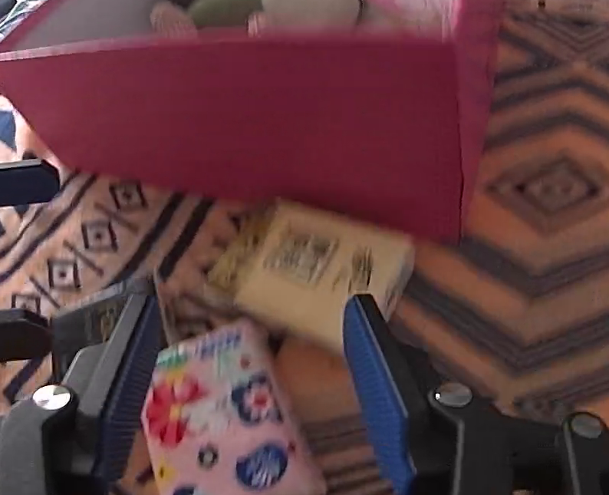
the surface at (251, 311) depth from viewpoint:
19 cm
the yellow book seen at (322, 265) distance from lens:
19 cm
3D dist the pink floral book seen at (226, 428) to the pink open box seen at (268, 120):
12 cm
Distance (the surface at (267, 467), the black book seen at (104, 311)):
11 cm
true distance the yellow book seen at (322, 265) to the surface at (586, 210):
12 cm
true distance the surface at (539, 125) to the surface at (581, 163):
3 cm
